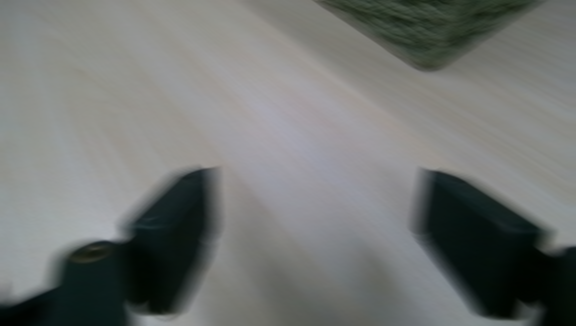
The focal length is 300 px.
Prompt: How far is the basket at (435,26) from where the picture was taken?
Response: 0.16 m.

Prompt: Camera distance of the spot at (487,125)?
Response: 0.16 m.

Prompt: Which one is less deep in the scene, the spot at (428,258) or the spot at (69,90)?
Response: The spot at (428,258).

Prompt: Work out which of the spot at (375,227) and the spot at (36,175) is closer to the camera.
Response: The spot at (375,227).

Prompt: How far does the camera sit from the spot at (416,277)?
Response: 0.12 m.

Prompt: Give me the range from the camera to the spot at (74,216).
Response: 0.14 m.

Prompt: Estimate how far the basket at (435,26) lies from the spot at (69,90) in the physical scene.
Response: 0.22 m.

